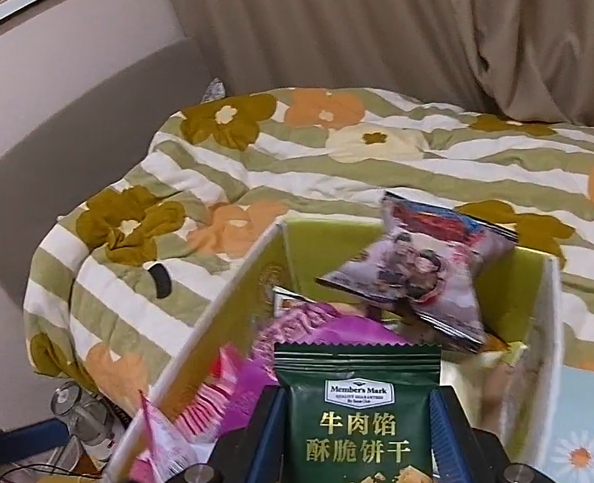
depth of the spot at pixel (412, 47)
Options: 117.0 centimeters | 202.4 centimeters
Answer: 117.0 centimeters
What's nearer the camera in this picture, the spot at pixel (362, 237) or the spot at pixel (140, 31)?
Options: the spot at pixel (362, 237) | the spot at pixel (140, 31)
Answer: the spot at pixel (362, 237)
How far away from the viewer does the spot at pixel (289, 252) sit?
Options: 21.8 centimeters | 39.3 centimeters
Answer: 39.3 centimeters
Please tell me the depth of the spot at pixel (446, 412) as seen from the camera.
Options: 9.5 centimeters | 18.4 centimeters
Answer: 9.5 centimeters
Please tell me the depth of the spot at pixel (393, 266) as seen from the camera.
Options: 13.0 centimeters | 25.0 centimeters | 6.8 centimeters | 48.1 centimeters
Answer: 25.0 centimeters
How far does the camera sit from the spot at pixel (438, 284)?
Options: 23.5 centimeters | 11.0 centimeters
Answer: 23.5 centimeters
